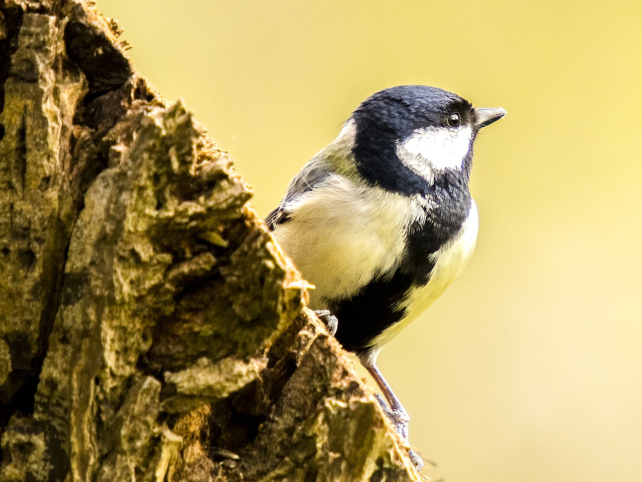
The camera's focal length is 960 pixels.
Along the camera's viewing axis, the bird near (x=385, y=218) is 197 mm out.
